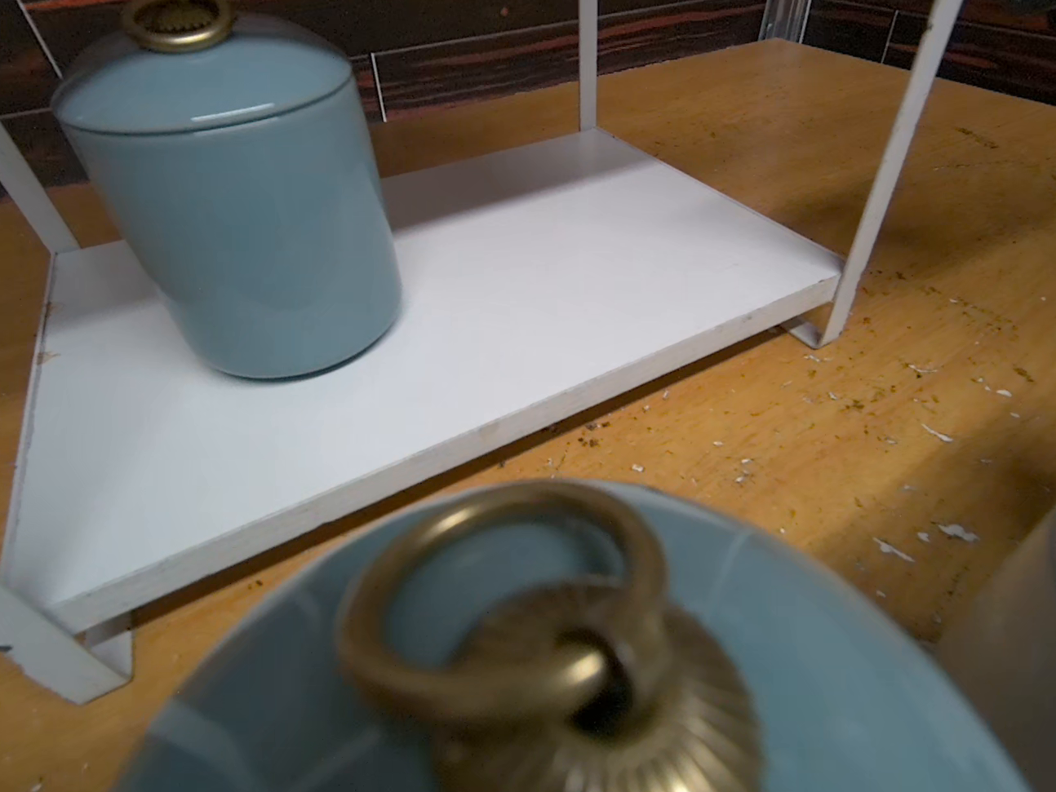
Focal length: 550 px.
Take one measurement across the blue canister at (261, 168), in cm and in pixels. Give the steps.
Real size ≈ 7.1 cm
Edges: (129, 244), (362, 111)
Size in pixels = sqrt((362 - 129)^2 + (244 - 111)^2) = 268 px
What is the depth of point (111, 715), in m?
0.145
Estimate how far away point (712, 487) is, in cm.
19.5
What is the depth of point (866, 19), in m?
0.608
